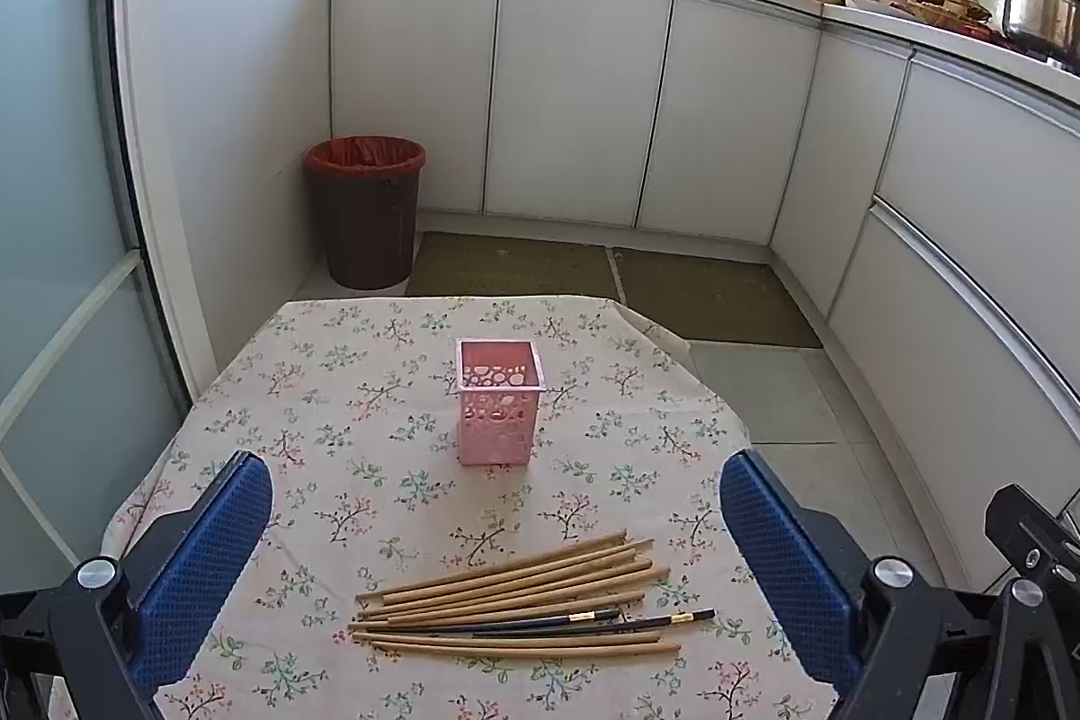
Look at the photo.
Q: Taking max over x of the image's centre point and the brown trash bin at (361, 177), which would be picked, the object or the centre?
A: The centre
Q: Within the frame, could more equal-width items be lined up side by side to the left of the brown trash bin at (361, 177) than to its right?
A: No
